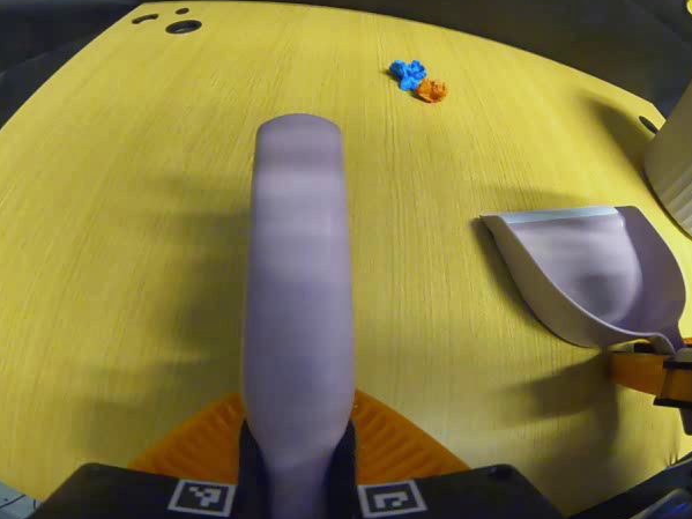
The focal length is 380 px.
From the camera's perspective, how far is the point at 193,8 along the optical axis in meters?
0.427

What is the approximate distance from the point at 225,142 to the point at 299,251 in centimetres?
22.8

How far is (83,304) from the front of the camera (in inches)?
8.12

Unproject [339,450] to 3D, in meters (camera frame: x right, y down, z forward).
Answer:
(0.000, 0.068, 0.102)

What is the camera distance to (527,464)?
0.665 ft

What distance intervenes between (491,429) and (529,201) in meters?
0.230

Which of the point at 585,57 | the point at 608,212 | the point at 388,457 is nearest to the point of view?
the point at 388,457

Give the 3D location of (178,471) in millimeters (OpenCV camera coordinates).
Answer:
(-43, 69, 79)

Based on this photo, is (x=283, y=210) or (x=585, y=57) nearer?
(x=283, y=210)

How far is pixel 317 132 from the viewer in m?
0.132

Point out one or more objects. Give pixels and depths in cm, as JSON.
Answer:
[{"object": "wooden desktop", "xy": [73, 239], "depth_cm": 22.7}, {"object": "trash", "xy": [411, 79], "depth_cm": 37.0}, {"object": "small broom", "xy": [296, 262], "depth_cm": 11.7}]

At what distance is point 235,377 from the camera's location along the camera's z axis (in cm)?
20.8

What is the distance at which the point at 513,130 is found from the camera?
0.374m

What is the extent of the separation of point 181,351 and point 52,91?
1.312 feet

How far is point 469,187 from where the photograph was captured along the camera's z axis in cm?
31.5

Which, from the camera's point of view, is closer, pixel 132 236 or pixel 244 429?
pixel 244 429

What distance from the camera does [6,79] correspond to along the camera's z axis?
1.112ft

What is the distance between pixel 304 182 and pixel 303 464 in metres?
0.107
